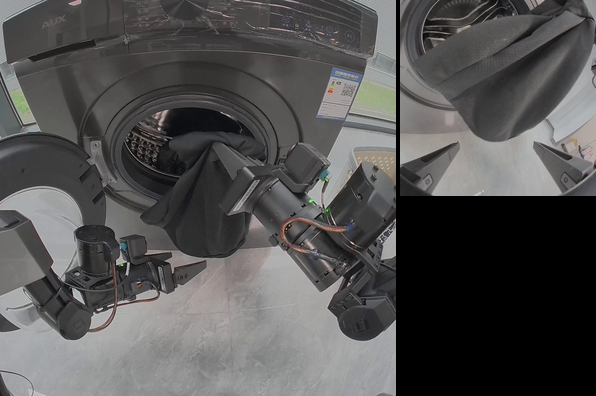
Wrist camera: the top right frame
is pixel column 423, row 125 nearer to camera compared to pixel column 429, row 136 Yes
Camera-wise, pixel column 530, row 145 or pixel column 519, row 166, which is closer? pixel column 519, row 166
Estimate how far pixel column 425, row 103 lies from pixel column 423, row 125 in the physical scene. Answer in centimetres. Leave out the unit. 15.1
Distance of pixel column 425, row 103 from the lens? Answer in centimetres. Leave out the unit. 17.5
